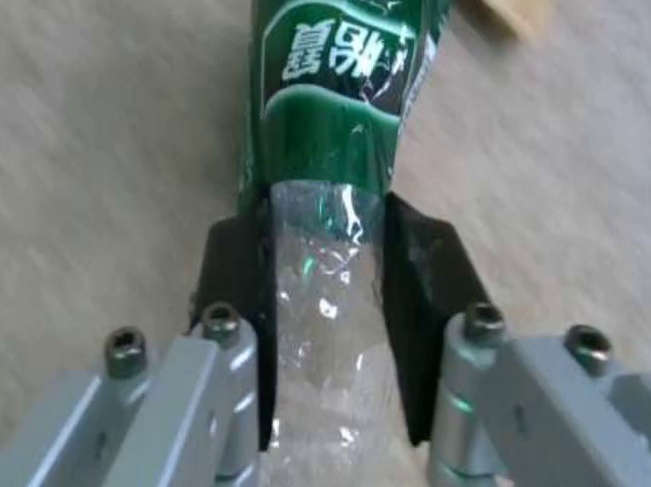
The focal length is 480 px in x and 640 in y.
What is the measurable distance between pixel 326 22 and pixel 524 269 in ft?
0.538

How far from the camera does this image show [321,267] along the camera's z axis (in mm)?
118

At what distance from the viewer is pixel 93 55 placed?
0.138 meters

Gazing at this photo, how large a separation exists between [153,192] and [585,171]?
24.2 centimetres

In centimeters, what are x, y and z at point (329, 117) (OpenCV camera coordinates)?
(0.1, -2.3, 11.8)

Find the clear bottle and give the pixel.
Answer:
(333, 104)

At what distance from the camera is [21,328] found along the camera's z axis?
0.121 meters

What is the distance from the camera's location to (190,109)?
0.153 meters

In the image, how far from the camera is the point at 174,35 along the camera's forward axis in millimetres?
153

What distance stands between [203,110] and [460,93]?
129 millimetres

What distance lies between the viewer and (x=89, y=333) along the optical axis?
13.0 cm

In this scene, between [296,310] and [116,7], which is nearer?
[296,310]

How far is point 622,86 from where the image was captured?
316mm

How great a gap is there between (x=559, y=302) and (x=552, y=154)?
0.194 feet

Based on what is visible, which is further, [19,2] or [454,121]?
[454,121]

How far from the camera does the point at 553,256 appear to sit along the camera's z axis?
0.839 ft

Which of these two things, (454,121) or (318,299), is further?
(454,121)

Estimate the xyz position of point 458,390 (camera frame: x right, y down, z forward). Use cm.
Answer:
(2.4, 2.0, 9.0)
